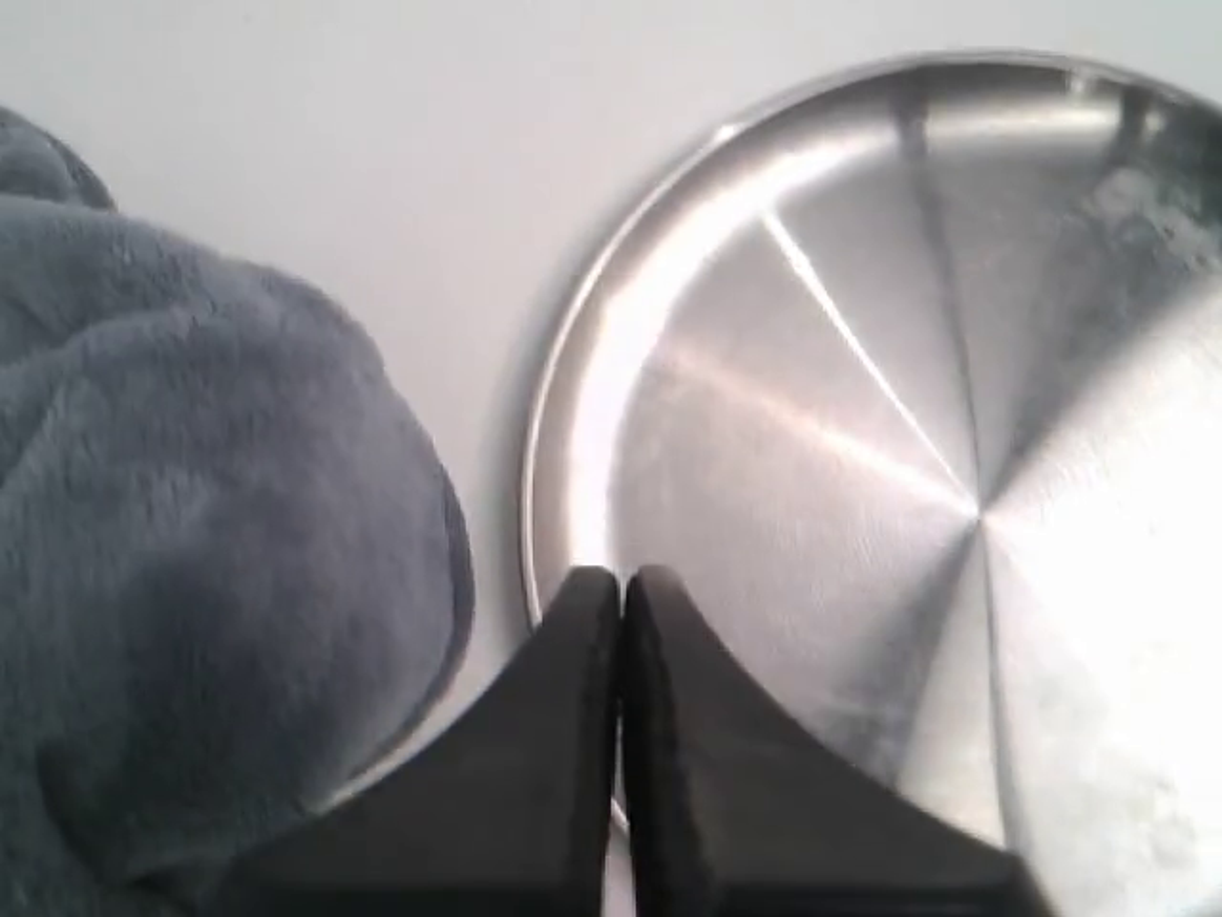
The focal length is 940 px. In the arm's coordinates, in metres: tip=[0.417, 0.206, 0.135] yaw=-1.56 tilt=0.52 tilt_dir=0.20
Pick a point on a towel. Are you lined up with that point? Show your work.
Towel: at (235, 562)
Going straight down, the gripper lands at: (659, 621)
Offset right in the image: about -0.083 m
Offset up in the image: about 0.015 m
Image right, in the arm's axes = (cos(yaw), sin(yaw)) = (cos(-1.56), sin(-1.56)) = (0.011, -1.000)
Image up, in the arm's axes = (-sin(yaw), cos(yaw)) = (1.000, 0.011)
Move = offset right * image right + offset up * image up = -0.083 * (0.011, -1.000) + 0.015 * (1.000, 0.011) = (0.014, 0.083) m
New position = tip + move = (0.417, 0.206) + (0.014, 0.083) = (0.431, 0.289) m
Length of the move = sqrt(0.014^2 + 0.083^2) = 0.084 m
Lined up (within 0.02 m)? 0.084 >= 0.02, so no
